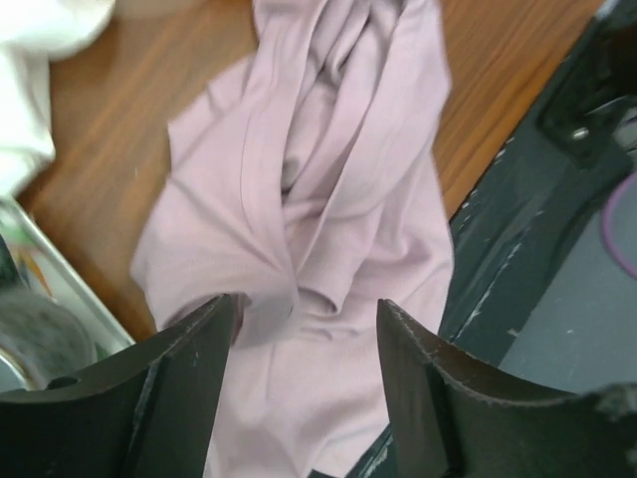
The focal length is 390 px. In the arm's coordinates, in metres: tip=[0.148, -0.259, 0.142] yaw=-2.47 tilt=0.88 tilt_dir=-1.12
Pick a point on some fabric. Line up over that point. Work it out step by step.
Fabric: at (300, 204)
Where the gripper would land: (282, 291)
Error right in the image: about 0.018 m
Error up in the image: about 0.048 m
Image right, in the arm's axes = (cos(yaw), sin(yaw)) = (cos(-2.47), sin(-2.47)) = (-0.783, -0.622)
Image up, in the arm's axes = (-sin(yaw), cos(yaw)) = (0.622, -0.783)
Move = error right * image right + error up * image up = 0.018 * (-0.783, -0.622) + 0.048 * (0.622, -0.783) = (0.016, -0.049) m
Goal = tip + move = (0.148, -0.259) + (0.016, -0.049) = (0.164, -0.308) m
Distance to move = sqrt(0.016^2 + (-0.049)^2) = 0.052 m
Lined up before the move (within 0.02 m)? 0.052 >= 0.02, so no
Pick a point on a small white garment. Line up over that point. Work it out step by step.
Small white garment: at (41, 30)
Where the gripper would land: (282, 291)
Error right in the image: about -0.118 m
Error up in the image: about 0.131 m
Image right, in the arm's axes = (cos(yaw), sin(yaw)) = (cos(-2.47), sin(-2.47)) = (-0.783, -0.622)
Image up, in the arm's axes = (-sin(yaw), cos(yaw)) = (0.622, -0.783)
Move = error right * image right + error up * image up = -0.118 * (-0.783, -0.622) + 0.131 * (0.622, -0.783) = (0.174, -0.029) m
Goal = tip + move = (0.148, -0.259) + (0.174, -0.029) = (0.322, -0.288) m
Distance to move = sqrt(0.174^2 + (-0.029)^2) = 0.176 m
Lined up before the move (within 0.02 m)? 0.176 >= 0.02, so no
